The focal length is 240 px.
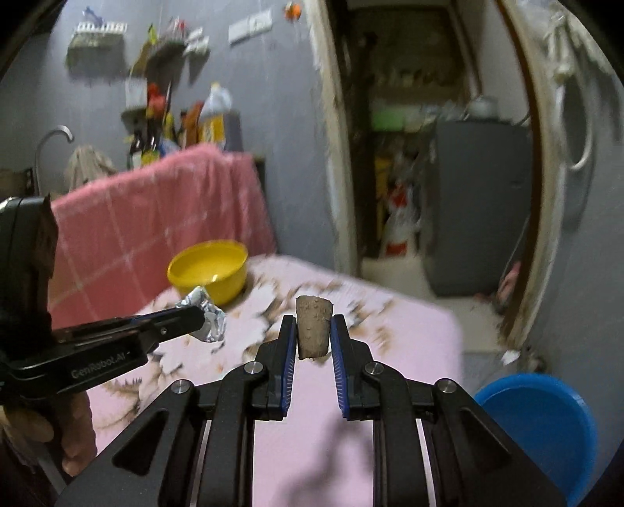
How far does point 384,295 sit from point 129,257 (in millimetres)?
415

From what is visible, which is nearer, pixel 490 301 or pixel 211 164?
pixel 211 164

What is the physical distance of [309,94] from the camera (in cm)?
56.8

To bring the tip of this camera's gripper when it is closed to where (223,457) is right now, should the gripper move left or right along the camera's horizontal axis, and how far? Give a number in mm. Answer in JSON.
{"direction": "left", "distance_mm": 21}

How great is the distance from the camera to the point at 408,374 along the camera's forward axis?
0.693 ft

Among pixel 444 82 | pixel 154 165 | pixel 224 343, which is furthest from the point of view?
pixel 444 82

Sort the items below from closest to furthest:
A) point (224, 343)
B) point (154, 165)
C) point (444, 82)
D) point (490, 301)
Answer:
point (224, 343), point (154, 165), point (490, 301), point (444, 82)

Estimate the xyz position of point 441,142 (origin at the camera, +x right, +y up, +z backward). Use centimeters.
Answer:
(52.5, 46.8, -76.8)

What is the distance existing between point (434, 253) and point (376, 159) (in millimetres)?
717

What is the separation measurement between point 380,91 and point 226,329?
1902 millimetres

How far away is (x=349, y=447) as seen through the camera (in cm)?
15.4

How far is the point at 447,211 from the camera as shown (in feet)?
2.886

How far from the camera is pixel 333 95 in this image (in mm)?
559

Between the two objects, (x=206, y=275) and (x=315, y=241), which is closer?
(x=206, y=275)

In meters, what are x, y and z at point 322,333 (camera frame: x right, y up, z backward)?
(0.006, -0.035, -0.112)

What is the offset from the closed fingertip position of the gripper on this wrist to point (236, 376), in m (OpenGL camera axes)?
(-0.026, -0.003, 0.057)

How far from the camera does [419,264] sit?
140.7cm

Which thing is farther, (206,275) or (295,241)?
(295,241)

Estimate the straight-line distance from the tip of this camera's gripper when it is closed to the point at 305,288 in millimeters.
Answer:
218

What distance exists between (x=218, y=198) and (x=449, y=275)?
102.7 centimetres

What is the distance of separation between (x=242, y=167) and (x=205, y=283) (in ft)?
1.270

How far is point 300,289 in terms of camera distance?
345 millimetres

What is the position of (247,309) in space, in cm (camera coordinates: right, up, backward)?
(-9.1, -7.3, -34.0)

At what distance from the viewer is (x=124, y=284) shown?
0.312m

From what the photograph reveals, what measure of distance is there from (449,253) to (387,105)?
1.267 meters

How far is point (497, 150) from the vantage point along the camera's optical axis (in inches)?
27.14

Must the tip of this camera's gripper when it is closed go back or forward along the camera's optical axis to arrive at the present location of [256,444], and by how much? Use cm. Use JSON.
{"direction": "forward", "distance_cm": 3.3}
